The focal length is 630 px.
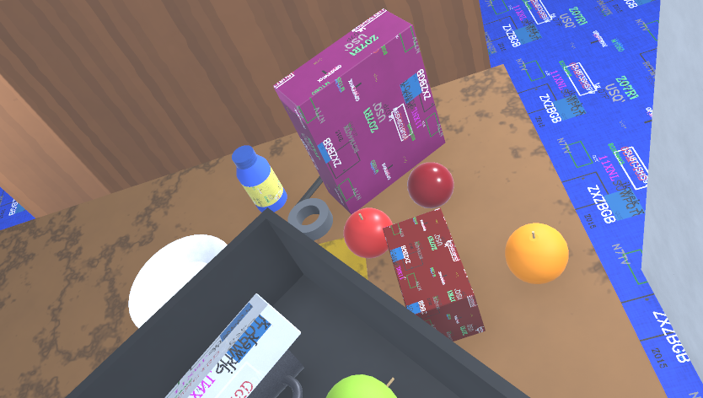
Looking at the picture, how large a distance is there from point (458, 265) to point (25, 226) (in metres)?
0.734

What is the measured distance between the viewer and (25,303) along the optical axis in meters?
0.902

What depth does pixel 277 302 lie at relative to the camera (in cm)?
76.4

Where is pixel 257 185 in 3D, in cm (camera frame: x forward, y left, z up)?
(82.4, 12.2, 1.7)

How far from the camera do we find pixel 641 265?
1383 mm

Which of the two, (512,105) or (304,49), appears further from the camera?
(304,49)

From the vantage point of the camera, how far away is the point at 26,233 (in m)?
1.000

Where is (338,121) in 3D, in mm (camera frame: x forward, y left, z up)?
(720, 15, 89)

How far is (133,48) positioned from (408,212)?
0.536m

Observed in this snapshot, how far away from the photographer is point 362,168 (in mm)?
783

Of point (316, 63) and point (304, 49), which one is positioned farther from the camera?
point (304, 49)

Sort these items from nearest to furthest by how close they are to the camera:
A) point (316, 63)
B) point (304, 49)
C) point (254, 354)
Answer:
point (254, 354) < point (316, 63) < point (304, 49)

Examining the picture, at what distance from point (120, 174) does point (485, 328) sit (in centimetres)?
81.1

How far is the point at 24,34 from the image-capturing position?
967mm

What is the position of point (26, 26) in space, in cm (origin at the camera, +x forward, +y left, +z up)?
(95.7, 49.2, 26.1)

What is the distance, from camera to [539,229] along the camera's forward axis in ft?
2.144

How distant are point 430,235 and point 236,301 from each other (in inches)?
9.13

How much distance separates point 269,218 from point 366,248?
11.9 centimetres

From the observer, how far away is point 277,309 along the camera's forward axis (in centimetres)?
75.7

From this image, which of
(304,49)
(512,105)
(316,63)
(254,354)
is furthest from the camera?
(304,49)

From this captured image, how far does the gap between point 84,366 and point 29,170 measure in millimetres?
522

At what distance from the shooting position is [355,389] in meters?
0.580
